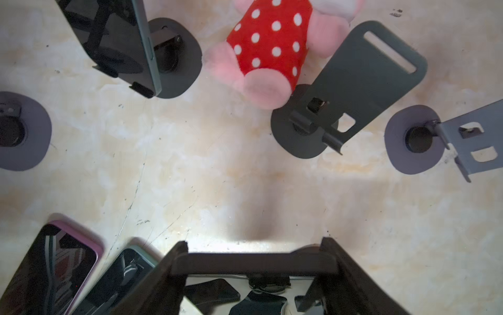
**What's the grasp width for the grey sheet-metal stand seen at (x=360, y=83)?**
5.6 cm.

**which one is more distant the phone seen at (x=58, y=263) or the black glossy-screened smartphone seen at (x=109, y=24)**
The phone.

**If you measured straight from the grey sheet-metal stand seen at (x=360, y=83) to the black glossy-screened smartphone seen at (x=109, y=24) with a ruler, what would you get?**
18.2 cm.

